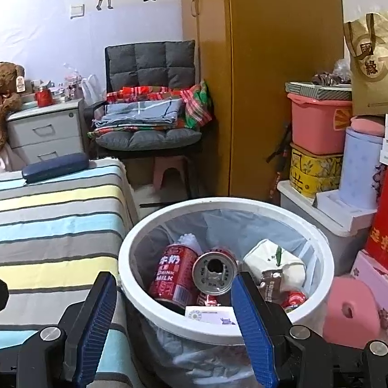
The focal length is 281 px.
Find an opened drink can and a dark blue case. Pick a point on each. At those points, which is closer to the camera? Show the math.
Opened drink can: at (214, 272), depth ≈ 28.7 cm
Dark blue case: at (54, 167), depth ≈ 52.9 cm
Comparison: 28.7 < 52.9
Closer to the camera: opened drink can
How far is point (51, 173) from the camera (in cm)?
52.9
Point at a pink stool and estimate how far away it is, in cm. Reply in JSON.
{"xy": [351, 313], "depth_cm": 57.3}
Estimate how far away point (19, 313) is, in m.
0.23
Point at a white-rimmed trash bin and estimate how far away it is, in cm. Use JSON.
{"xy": [128, 267], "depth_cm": 27.5}
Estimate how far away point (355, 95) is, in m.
0.70
